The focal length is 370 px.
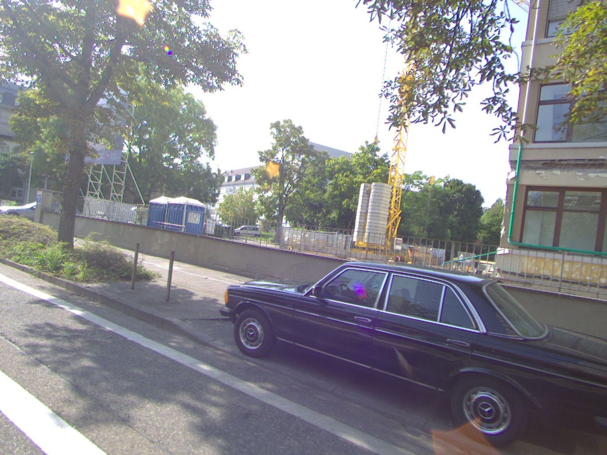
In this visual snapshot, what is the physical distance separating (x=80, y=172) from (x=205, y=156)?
89.7ft

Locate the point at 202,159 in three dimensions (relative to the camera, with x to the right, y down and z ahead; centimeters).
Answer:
(-999, -647, 3727)

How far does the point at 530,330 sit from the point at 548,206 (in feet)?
59.2

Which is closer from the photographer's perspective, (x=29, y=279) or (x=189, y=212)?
(x=29, y=279)

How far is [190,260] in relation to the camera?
41.7 ft

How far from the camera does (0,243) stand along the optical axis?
1015 cm

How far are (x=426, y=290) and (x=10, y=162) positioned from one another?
146 feet

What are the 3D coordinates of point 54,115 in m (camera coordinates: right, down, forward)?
(-6.20, -2.69, 9.36)

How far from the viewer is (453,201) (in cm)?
6637

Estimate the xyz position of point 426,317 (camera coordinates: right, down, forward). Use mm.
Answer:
(1673, 1184, 5086)

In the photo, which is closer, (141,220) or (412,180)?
(141,220)

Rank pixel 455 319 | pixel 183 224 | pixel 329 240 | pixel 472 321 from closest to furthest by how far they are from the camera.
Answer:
pixel 472 321, pixel 455 319, pixel 183 224, pixel 329 240

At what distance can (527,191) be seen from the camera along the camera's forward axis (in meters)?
15.6

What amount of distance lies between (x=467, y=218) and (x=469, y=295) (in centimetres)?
6823

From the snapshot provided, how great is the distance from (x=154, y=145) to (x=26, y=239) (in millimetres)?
21740

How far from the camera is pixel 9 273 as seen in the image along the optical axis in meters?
8.06

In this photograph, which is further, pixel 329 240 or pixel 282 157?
pixel 282 157

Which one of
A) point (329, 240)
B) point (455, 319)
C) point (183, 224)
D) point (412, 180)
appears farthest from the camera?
point (412, 180)

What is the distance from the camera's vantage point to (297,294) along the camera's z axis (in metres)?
4.63

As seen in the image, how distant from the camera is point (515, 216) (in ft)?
51.1

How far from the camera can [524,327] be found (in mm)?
3875

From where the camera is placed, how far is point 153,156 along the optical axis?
31122 millimetres

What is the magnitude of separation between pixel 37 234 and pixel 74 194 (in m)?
2.30
